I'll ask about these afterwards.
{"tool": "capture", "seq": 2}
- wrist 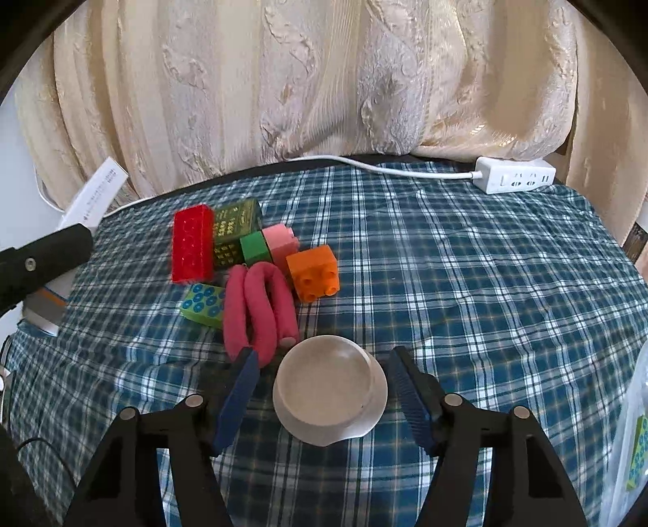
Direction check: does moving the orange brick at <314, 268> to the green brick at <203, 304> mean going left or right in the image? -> Left.
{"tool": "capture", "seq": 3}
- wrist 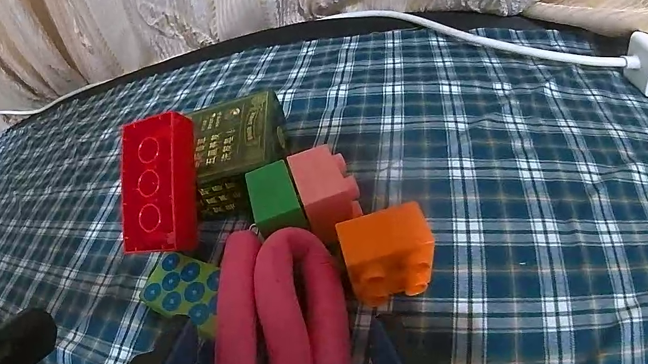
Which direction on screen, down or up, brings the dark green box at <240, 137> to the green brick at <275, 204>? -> Down.
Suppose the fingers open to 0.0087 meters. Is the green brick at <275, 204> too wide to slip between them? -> Yes.
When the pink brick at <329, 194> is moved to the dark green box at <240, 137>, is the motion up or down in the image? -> Up.
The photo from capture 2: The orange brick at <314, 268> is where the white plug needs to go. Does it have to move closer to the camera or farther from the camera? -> Closer.
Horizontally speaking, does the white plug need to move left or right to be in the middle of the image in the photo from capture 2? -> Left.
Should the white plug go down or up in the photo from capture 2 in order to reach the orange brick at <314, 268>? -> Down.
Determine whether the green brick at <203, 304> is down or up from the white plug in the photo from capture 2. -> Down.
